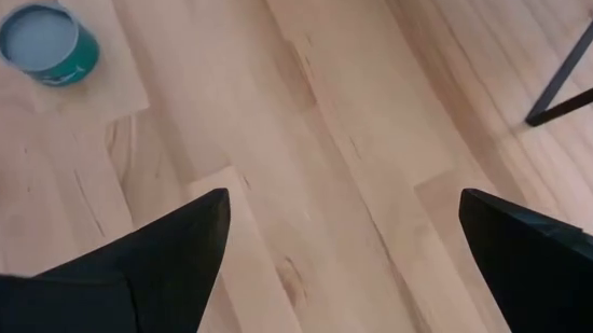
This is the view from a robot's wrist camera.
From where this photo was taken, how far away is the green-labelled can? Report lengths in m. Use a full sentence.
The distance between the lens and the green-labelled can is 0.290 metres.
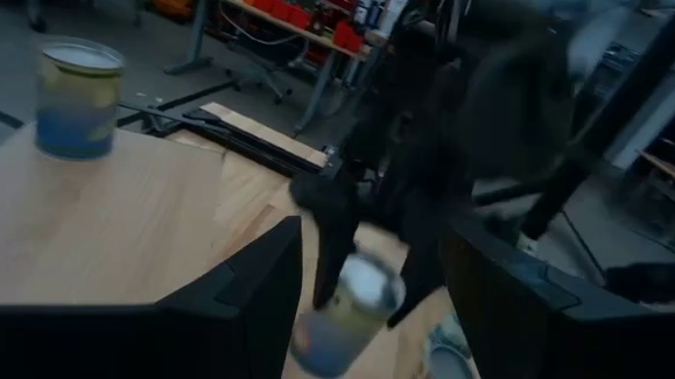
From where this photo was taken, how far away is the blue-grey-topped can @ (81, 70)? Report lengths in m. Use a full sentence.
The distance between the lens and the blue-grey-topped can @ (81, 70) is 0.323 metres.
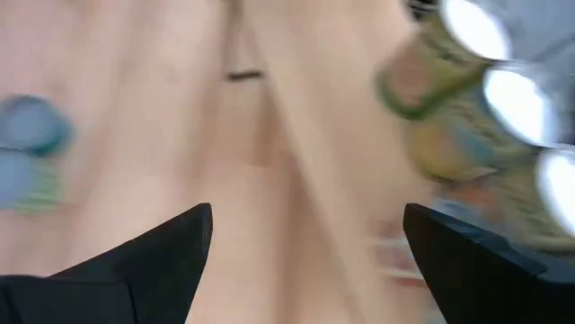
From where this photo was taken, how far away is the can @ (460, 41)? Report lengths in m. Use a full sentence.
The distance between the lens and the can @ (460, 41) is 0.212 metres.
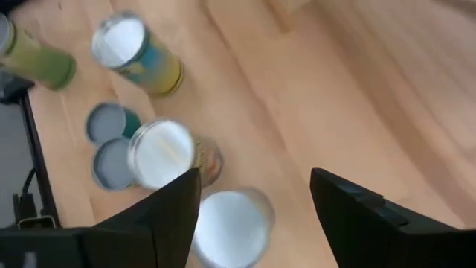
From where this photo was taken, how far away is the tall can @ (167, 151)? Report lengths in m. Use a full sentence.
The distance between the lens and the tall can @ (167, 151) is 0.223 metres.
